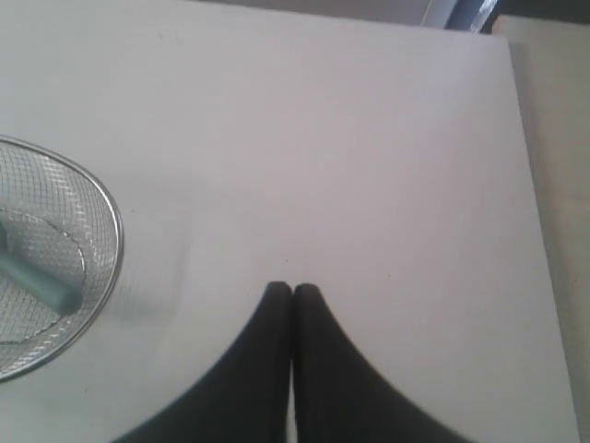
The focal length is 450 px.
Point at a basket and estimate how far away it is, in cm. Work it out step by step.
Pixel: (113, 217)
Endpoints: (61, 156), (61, 352)
Span in pixels = 352 − 156 = 196 px
Real span ≈ 17.8 cm
Distance from the camera = focal length × real span / span in pixels = 450 × 17.8 / 196 = 40.9 cm
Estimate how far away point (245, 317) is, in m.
0.430
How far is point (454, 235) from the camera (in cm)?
48.2
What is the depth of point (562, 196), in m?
0.523
